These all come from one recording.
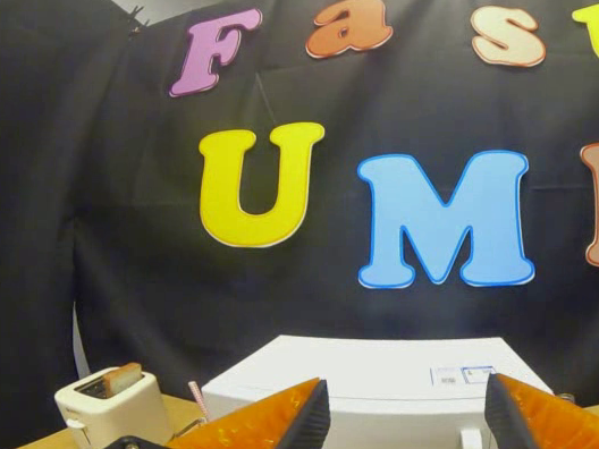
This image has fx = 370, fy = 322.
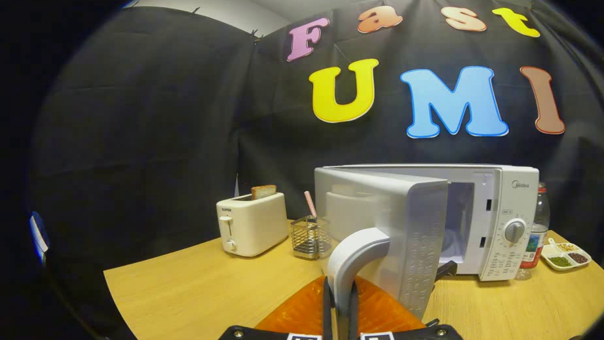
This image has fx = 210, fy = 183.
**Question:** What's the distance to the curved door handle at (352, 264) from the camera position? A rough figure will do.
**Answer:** 11 cm

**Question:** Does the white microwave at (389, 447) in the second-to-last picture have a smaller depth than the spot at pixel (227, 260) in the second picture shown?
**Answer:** yep

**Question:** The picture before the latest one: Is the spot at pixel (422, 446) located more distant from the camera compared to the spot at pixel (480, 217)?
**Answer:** nope

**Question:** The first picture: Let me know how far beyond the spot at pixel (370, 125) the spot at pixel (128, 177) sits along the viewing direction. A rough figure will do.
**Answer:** 17 cm

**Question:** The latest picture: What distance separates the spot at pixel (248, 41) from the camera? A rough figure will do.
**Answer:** 111 cm

